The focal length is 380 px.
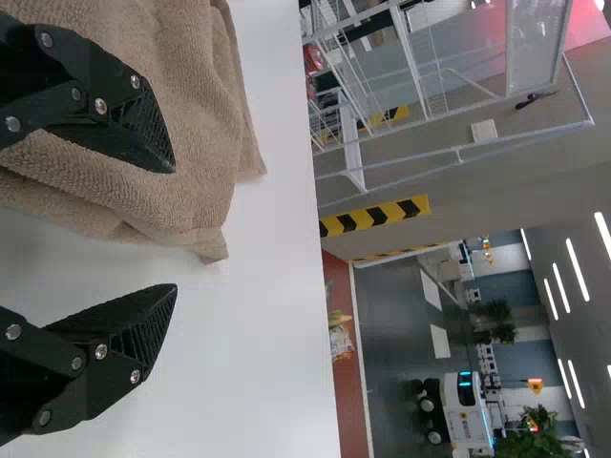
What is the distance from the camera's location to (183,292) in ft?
0.873

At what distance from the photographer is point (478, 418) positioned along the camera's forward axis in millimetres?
4004

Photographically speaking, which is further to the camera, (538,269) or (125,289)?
(538,269)

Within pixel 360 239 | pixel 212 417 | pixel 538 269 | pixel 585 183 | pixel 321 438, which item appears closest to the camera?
pixel 212 417

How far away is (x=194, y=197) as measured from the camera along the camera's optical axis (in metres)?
0.244

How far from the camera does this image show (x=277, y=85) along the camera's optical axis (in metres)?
0.503

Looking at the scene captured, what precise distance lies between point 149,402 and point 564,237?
867.3cm

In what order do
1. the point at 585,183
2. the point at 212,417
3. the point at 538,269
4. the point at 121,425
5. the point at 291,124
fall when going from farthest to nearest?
the point at 538,269, the point at 585,183, the point at 291,124, the point at 212,417, the point at 121,425

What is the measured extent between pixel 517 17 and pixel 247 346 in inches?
57.66

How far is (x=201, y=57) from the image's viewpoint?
0.268 m

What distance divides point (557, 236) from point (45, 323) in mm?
9185

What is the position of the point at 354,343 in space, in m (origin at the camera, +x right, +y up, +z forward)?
(0.340, -0.894, 2.857)

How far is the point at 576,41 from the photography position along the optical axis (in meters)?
2.027

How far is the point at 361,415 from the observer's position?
264.9cm

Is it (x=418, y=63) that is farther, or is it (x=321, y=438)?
(x=418, y=63)

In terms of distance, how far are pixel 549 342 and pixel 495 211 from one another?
358.21 inches

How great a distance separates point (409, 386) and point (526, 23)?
146.04 inches

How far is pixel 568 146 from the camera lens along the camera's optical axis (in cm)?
184.1

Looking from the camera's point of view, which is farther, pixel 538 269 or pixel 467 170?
pixel 538 269

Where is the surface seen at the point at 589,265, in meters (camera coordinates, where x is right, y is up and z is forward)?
(4.765, -0.667, 6.346)

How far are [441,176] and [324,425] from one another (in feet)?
6.245

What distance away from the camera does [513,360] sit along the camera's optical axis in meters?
9.582

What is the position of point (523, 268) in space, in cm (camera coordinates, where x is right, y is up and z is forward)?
(557.4, -109.6, 974.3)
